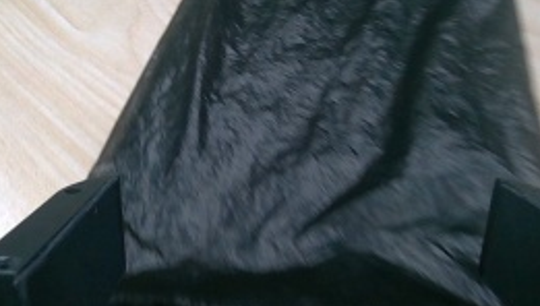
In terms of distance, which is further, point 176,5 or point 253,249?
point 176,5

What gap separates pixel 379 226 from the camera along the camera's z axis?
116mm

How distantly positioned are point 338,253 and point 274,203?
0.072 feet

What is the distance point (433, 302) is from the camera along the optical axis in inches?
3.89

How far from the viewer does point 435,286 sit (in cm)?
10.1

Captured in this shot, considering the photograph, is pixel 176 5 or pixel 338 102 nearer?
pixel 338 102

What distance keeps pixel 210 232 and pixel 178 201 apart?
1.3 cm

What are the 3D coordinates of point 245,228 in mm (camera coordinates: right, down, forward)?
(-6, 20, 115)

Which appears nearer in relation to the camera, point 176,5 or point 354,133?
point 354,133

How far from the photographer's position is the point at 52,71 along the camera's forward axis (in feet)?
0.537

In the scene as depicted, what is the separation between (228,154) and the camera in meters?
0.134

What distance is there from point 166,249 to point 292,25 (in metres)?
0.104

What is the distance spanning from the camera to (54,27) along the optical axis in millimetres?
176

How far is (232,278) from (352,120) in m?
0.067

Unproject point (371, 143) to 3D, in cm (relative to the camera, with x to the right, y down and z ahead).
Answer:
(3.1, -0.3, 13.8)

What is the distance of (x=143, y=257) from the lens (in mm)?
107

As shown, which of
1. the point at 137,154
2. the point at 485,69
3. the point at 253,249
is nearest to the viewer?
the point at 253,249

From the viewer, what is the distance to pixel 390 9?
0.588 ft

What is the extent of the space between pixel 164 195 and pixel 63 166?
44mm

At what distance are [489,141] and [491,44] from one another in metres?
0.053

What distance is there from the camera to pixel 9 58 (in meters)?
0.167

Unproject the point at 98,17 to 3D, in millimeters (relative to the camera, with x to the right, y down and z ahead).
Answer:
(-69, -54, 180)

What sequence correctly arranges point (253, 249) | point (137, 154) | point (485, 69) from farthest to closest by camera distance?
1. point (485, 69)
2. point (137, 154)
3. point (253, 249)
